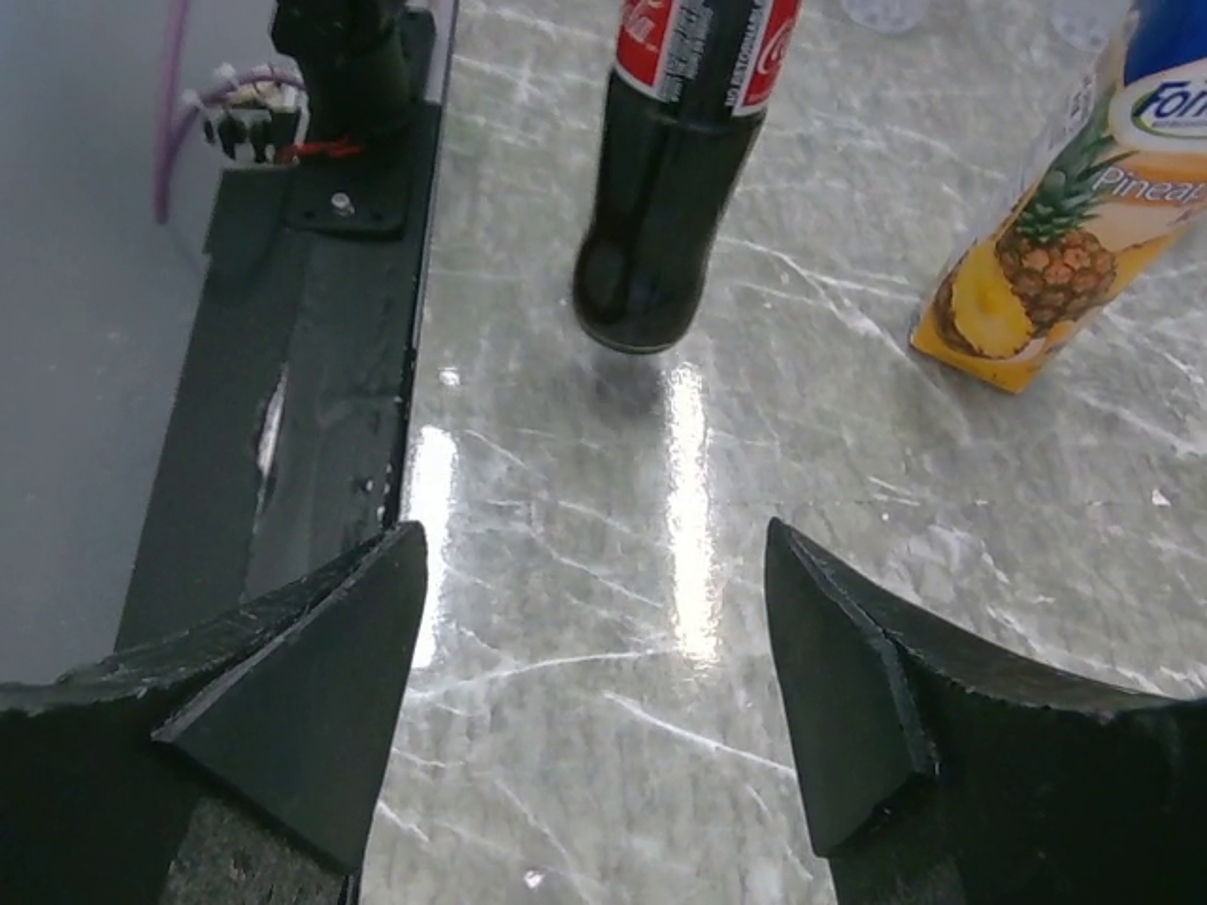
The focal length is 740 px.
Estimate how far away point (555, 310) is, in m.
0.44
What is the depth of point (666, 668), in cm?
35.6
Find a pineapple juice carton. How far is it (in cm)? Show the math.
Position in the image: (1107, 189)
Edge pixels: (1030, 152), (1163, 248)
Apparent size = sqrt((1163 - 1030)^2 + (248 - 152)^2) = 164 px
Physical size ≈ 7.2 cm
Depth = focal length * physical size / apparent size = 740 * 7.2 / 164 = 32.5 cm
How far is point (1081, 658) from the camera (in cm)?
37.0
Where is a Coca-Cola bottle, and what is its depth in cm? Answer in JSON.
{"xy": [698, 61], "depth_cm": 25.6}
